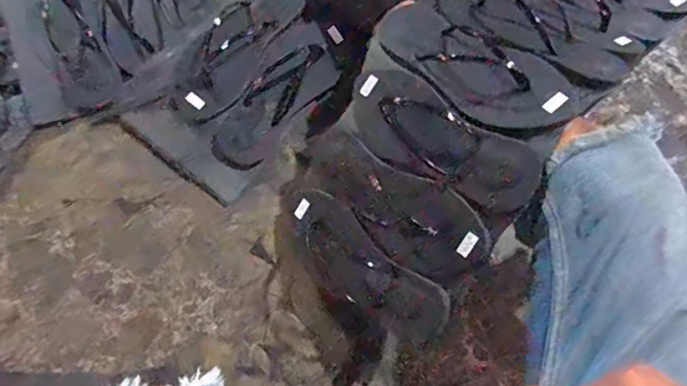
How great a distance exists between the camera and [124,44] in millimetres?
709

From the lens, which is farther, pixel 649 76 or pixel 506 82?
pixel 649 76

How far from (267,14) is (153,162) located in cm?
25.7

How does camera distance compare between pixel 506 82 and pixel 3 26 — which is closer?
pixel 506 82

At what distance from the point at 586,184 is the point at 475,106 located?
13.4 cm

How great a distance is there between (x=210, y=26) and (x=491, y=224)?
1.521ft

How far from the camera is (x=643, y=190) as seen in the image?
1.533ft

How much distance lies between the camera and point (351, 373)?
0.613 metres

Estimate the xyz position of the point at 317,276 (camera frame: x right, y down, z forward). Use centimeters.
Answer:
(-3.2, 10.3, 62.6)

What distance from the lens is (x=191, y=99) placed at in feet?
2.223

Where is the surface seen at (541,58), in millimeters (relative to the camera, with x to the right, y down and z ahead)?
(207, -141, 535)

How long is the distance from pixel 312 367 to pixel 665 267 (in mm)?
394

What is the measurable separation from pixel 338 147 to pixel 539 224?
0.246 m

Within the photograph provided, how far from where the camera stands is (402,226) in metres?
0.565

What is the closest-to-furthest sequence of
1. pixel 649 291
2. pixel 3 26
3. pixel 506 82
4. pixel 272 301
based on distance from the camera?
1. pixel 649 291
2. pixel 506 82
3. pixel 272 301
4. pixel 3 26

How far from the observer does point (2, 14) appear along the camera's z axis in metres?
0.719

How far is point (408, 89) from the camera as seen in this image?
563 millimetres

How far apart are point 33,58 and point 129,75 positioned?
14.1 cm

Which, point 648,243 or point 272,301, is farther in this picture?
point 272,301

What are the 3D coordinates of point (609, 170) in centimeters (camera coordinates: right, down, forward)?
(24.5, -2.0, 47.1)

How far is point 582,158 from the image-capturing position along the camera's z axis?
47.3 centimetres

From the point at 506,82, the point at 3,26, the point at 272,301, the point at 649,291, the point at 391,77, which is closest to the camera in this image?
the point at 649,291

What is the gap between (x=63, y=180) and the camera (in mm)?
681
